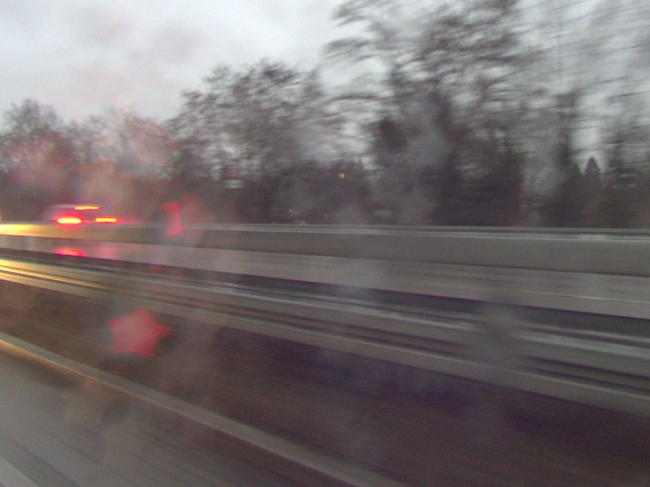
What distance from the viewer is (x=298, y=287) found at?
10.8m

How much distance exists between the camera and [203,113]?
35.3 meters

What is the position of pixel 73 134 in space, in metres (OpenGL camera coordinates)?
(-21.15, 9.07, -54.15)

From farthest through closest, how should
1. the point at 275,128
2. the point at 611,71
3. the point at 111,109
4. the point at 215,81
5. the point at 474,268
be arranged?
the point at 111,109 → the point at 215,81 → the point at 275,128 → the point at 611,71 → the point at 474,268

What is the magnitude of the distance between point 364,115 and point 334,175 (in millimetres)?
3433

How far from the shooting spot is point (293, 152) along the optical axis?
104ft

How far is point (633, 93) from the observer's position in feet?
58.8

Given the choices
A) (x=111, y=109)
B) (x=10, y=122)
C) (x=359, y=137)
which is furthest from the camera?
(x=10, y=122)

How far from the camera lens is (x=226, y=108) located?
36.2m

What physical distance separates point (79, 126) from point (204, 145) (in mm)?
24488

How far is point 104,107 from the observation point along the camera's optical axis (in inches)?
1796

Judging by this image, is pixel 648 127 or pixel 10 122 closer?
pixel 648 127

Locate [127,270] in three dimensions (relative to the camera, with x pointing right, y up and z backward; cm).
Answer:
(-230, -29, -755)

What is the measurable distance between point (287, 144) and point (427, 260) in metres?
26.7

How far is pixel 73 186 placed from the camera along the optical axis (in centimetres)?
5400

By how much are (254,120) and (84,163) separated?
32.6m

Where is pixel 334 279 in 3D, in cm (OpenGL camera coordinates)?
(21, -68, -1207)

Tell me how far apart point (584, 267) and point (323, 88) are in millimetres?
27126

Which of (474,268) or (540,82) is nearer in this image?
(474,268)

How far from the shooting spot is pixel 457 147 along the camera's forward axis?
94.0 feet

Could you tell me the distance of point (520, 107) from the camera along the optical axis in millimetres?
23680

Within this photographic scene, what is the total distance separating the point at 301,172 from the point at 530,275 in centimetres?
2909

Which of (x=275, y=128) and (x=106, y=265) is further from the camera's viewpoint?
(x=275, y=128)
